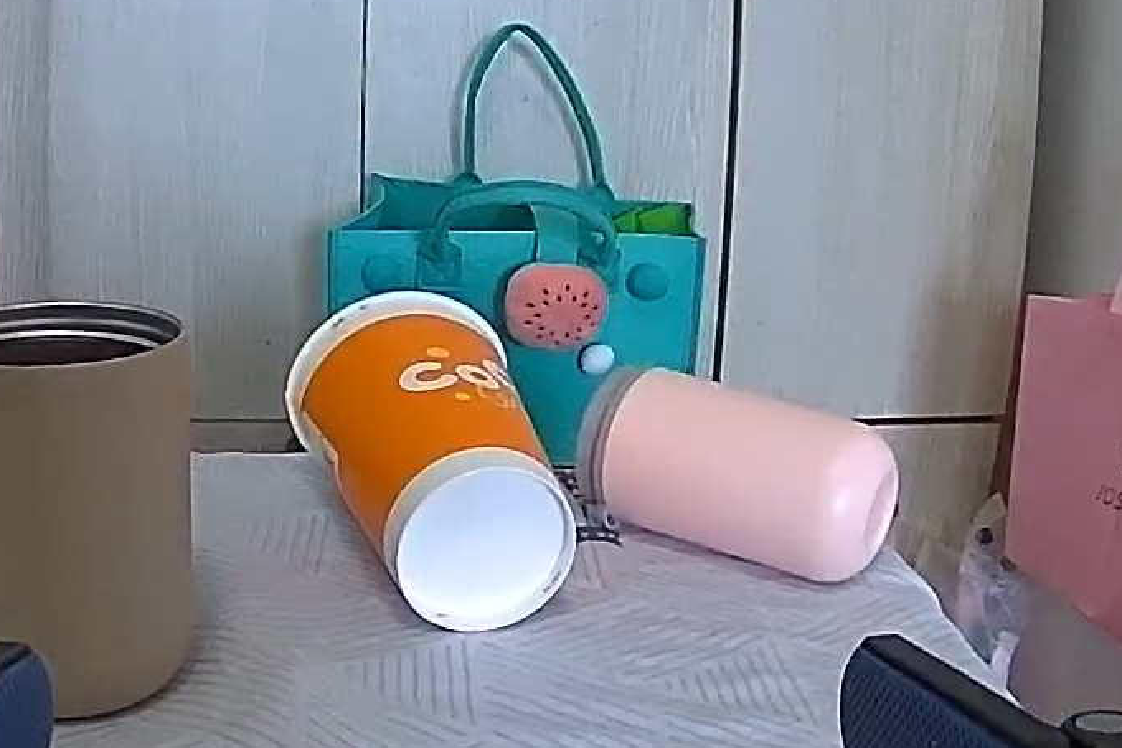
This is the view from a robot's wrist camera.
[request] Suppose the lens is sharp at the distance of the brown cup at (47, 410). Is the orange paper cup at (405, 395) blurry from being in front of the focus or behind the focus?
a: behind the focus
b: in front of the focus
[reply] a
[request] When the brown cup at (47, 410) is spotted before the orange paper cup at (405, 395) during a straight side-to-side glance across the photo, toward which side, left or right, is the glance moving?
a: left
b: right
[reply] b
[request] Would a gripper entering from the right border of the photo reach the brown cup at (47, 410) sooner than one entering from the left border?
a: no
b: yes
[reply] a
